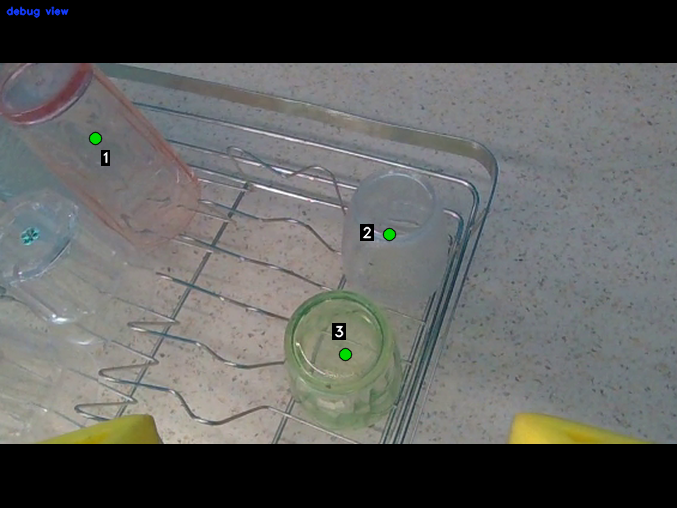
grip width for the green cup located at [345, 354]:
55 mm.
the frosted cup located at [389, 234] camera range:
258 mm.
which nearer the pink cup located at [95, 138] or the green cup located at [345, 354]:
The green cup.
